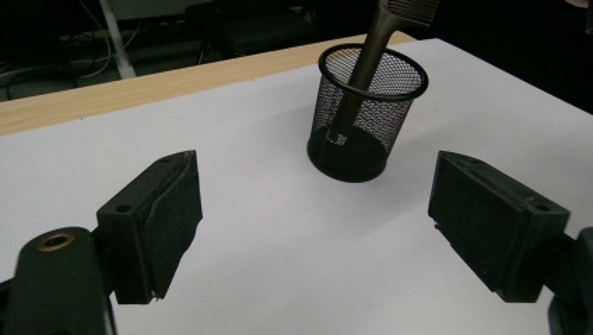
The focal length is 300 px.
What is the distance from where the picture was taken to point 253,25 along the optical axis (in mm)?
1052

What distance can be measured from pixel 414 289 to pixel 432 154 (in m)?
0.165

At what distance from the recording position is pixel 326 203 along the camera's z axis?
0.271m

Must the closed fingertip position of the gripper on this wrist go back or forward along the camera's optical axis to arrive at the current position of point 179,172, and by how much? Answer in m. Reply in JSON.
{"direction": "back", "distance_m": 0.025}

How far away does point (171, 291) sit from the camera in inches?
8.05

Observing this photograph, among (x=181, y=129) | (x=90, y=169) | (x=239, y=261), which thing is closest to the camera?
(x=239, y=261)

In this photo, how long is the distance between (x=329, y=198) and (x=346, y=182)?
28mm

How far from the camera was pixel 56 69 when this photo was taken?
4.761 ft

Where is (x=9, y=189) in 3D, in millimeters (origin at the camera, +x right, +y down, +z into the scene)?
(-234, 17, 245)

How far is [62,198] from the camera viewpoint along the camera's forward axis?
244 mm

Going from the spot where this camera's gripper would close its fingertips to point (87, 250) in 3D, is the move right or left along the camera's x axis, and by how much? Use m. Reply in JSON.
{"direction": "left", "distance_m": 0.051}

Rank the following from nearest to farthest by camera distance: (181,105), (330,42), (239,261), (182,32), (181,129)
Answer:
1. (239,261)
2. (181,129)
3. (181,105)
4. (330,42)
5. (182,32)

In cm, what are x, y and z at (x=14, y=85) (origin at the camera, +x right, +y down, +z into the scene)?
(-123.7, -36.0, 132.4)

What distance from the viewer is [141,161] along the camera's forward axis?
0.282 metres

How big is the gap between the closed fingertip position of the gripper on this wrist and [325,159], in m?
0.177

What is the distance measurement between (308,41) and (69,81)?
1140 mm

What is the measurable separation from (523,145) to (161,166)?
1.373 ft

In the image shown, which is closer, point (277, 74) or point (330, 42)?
point (277, 74)

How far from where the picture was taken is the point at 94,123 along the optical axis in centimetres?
31.1

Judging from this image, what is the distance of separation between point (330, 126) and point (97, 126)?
23.8 cm

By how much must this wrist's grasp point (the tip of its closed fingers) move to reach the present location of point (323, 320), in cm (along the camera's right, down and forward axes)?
(0.8, 10.0, 9.0)

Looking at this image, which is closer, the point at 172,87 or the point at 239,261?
the point at 239,261

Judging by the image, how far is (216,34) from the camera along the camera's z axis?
0.977 meters

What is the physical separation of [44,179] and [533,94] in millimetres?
623

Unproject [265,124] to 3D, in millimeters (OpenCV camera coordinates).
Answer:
(-35, -48, 339)

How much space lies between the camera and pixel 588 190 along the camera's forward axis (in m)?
0.321

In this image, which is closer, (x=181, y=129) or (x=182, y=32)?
(x=181, y=129)
